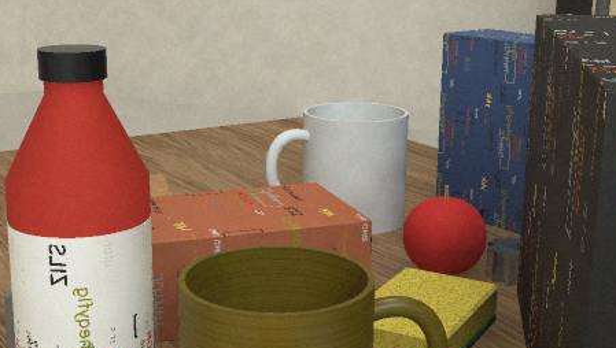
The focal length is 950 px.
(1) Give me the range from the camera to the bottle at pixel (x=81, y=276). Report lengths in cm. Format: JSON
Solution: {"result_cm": 41.3}
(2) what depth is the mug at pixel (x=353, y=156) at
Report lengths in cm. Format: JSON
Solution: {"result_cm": 76.8}
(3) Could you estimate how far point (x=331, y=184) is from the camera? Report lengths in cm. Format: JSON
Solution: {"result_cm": 77.9}
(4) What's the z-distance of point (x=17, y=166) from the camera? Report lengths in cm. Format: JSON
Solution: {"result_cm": 41.6}
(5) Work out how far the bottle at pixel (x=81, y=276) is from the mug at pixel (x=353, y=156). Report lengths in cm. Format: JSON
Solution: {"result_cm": 38.4}
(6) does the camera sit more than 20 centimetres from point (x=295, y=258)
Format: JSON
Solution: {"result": true}
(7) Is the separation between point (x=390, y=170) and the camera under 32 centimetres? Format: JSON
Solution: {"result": false}
